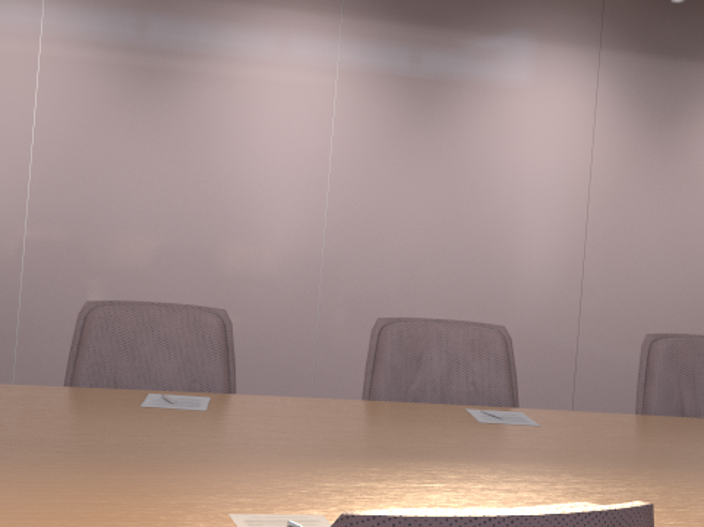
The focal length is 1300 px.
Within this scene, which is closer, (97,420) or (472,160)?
(97,420)

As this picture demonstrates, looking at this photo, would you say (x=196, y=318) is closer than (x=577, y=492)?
No

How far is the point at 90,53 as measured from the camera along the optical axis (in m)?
6.60

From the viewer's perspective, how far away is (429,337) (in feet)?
14.2

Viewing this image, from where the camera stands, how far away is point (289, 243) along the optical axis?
696 cm

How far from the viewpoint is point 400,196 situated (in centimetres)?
712

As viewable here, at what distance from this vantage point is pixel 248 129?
270 inches

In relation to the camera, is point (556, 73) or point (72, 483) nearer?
point (72, 483)

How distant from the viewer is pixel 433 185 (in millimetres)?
7171

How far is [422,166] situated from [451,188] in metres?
0.21

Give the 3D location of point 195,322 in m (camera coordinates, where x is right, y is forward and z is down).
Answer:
(-0.50, 4.15, 0.19)

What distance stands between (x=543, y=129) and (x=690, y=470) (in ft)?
14.7

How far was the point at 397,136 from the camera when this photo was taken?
7.09 m

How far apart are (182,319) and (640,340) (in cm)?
411

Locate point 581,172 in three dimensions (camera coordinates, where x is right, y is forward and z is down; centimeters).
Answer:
(132, 742, -53)

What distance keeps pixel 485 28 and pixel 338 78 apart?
0.90 meters

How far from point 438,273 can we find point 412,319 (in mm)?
2827

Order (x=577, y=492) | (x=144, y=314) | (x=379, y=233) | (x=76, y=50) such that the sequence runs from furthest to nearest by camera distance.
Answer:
(x=379, y=233), (x=76, y=50), (x=144, y=314), (x=577, y=492)

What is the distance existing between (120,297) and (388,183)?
156cm

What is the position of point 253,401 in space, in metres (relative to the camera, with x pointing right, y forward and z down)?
(-0.27, 3.60, 0.38)

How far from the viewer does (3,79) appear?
21.3 feet

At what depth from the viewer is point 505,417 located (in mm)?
3640

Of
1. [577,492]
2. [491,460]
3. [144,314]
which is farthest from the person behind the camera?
[144,314]
